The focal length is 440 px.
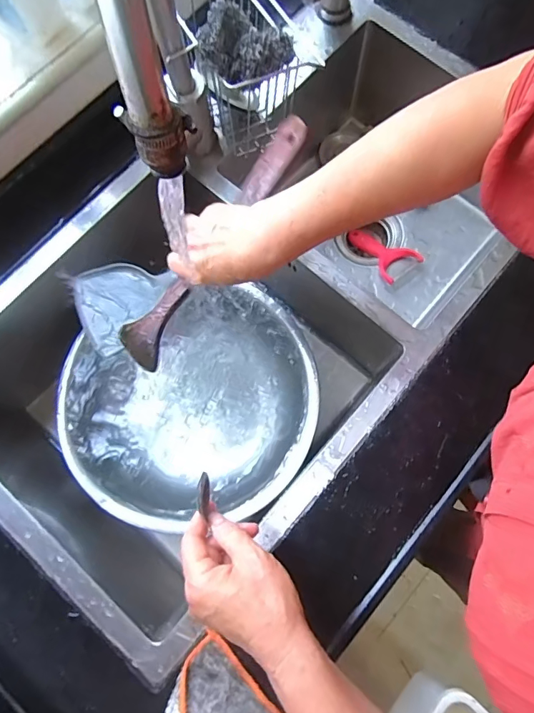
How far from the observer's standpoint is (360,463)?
0.46 meters

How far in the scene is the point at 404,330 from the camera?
489 millimetres

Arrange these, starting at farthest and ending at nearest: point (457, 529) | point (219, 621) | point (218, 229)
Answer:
point (457, 529) > point (218, 229) > point (219, 621)

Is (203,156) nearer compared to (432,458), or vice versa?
(432,458)

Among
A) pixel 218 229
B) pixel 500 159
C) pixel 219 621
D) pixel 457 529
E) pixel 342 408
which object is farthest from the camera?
pixel 342 408

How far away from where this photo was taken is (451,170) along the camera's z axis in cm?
32.2

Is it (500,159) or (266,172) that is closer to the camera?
(500,159)

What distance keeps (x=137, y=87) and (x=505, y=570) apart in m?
0.36

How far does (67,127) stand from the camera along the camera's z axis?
1.731 ft

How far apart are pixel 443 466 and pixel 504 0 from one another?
0.61m

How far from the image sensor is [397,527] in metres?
0.45

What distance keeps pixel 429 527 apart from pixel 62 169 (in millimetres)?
586

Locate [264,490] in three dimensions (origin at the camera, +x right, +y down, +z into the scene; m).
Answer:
(-0.003, 0.169, 0.567)

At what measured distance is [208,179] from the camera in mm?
547

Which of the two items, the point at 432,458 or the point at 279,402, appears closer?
the point at 432,458

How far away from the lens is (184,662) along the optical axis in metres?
0.43

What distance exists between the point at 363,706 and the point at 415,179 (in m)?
0.39

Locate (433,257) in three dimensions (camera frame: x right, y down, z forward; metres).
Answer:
(0.266, -0.158, 0.695)

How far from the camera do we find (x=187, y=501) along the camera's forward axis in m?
0.57

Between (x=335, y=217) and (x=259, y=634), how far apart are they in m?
0.32

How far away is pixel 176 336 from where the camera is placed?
614 mm

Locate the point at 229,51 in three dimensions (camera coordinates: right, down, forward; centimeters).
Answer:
(-3.6, -29.1, 42.3)

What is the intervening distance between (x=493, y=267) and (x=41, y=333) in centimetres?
65.6
